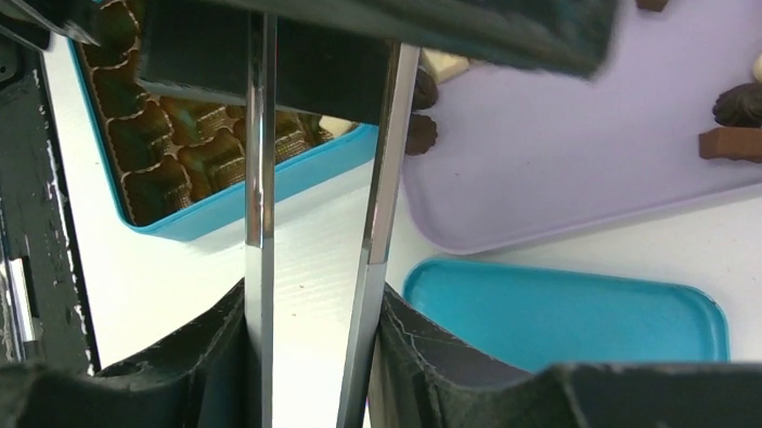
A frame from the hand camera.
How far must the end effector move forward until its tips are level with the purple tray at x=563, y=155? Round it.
About 0.15 m
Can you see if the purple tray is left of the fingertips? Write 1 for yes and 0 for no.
0
